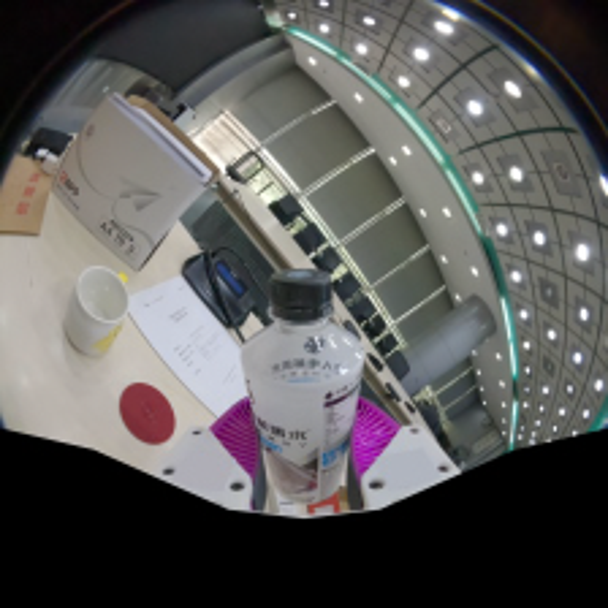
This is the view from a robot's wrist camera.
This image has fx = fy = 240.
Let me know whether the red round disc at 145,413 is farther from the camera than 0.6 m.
no
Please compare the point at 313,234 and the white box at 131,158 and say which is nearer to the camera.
the white box at 131,158
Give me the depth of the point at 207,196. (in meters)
1.947 m
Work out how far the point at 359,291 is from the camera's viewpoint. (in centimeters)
521.7 cm
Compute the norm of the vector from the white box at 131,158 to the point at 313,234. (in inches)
180.3 in
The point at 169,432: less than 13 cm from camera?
no
